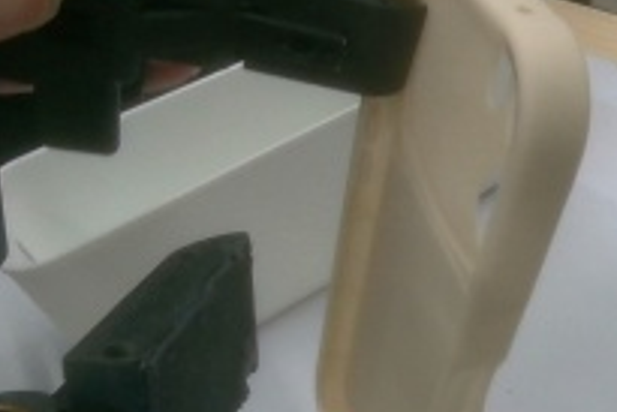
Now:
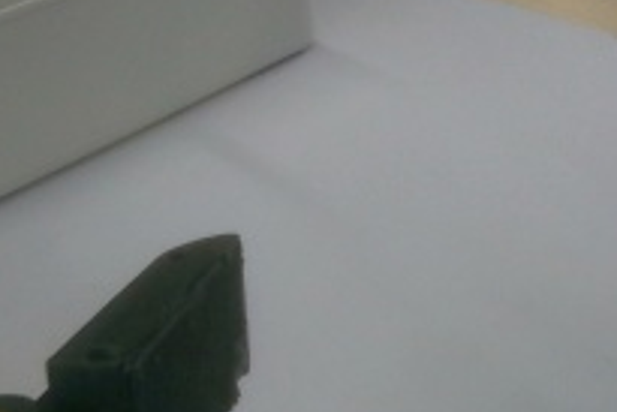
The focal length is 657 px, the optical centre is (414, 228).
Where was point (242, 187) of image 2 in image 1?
hidden
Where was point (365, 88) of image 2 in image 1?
[603, 235]
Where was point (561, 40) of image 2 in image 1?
out of view
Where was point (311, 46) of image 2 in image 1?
hidden
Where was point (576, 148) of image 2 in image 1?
out of view
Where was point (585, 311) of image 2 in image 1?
out of view
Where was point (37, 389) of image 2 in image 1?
out of view
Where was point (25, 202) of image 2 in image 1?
hidden
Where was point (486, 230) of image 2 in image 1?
out of view
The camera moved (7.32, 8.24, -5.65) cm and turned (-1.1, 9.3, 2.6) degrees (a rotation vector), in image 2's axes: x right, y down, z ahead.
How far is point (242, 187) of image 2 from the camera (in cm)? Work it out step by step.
Same point in image 1: hidden, so can't triangulate
Depth: about 35.0 cm
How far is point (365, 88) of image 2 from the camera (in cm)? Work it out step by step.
Same point in image 1: (603, 235)
Lens distortion: small
Corrected for the turn = (603, 235) rotated by (1.1, -9.3, -2.6) degrees = (492, 216)
Disparity in y = 216 - 88 = 128 px
Pixels from centre = 216 - 228 = -12 px
Depth = (focal length * move down - pixels from centre * move ahead) / disparity = (657 * 8.24 - (-12) * (-5.65)) / 128 = (5413.68 - 67.8) / 128 = 5345.88 / 128 = 41.8 cm
